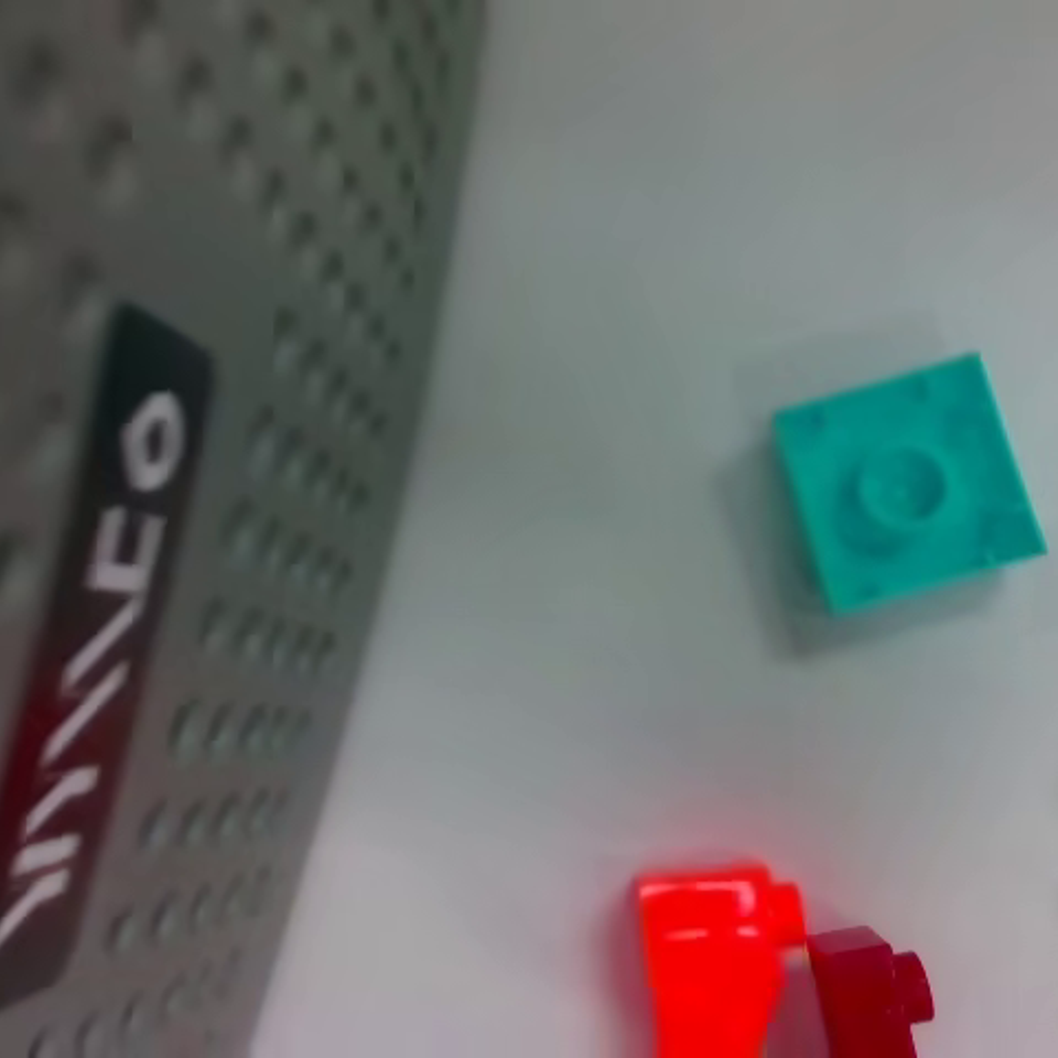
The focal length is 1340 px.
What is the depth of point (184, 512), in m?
0.120
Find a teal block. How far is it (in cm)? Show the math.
Position in the image: (900, 468)
Edges: (798, 516), (1009, 453)
Size in pixels = √((1009 - 798)² + (516 - 453)²) = 220 px
Actual size ≈ 3.2 cm
Depth = focal length · actual size / size in pixels = 1340 · 3.2 / 220 = 19.5 cm
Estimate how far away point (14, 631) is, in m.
0.096
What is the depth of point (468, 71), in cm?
20.3
